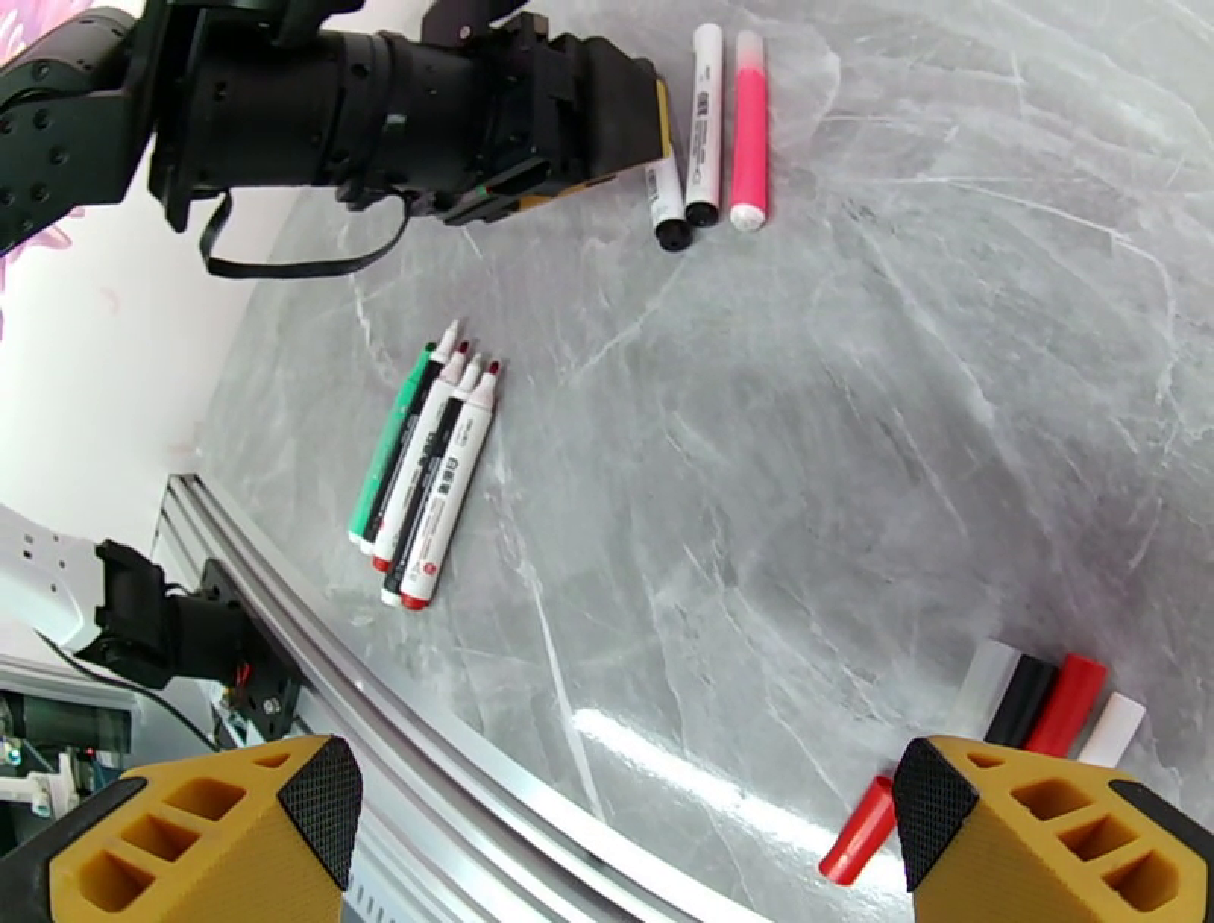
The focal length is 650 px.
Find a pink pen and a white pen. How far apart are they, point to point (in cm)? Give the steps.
Pink pen: at (748, 210), depth ~ 25.6 cm
White pen: at (457, 469), depth ~ 30.8 cm
Gap in the image plane ~ 17.4 cm
Depth gap = 30.8 - 25.6 = 5.2 cm
Distance = sqrt(gap in the image plane**2 + depth gap**2) = sqrt(17.4**2 + 5.2**2) = 18.2 cm
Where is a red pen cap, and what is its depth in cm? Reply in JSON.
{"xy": [1081, 680], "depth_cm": 14.8}
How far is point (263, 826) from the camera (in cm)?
6.1
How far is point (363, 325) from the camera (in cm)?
41.6
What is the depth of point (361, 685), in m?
0.333
